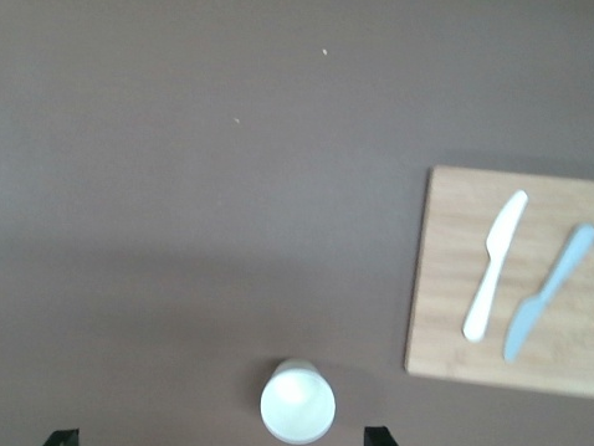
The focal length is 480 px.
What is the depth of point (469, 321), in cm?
54.6
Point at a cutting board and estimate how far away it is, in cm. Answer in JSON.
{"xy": [578, 352], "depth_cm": 54.3}
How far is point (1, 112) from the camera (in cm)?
58.2
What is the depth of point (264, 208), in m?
0.568
